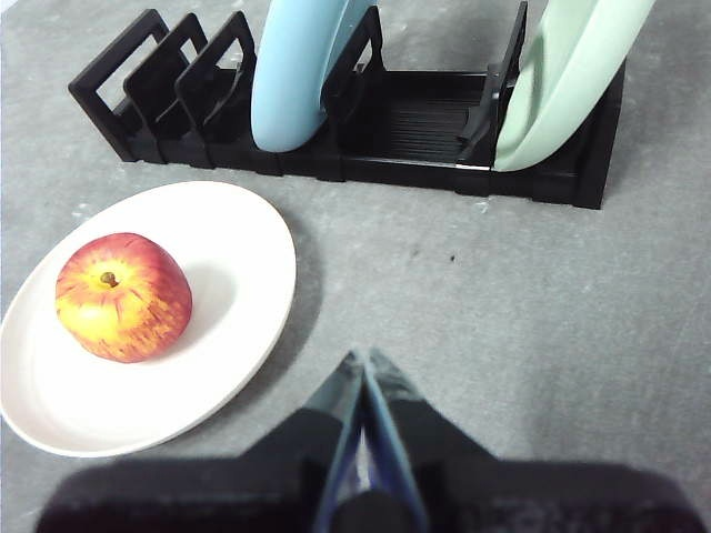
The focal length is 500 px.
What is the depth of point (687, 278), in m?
0.275
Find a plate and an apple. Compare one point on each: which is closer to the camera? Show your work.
Plate: pixel (228, 250), depth ~ 35.5 cm
Apple: pixel (122, 297), depth ~ 26.9 cm
Comparison: 26.9 < 35.5
Closer: apple
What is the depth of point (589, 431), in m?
0.240
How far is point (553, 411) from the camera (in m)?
0.249
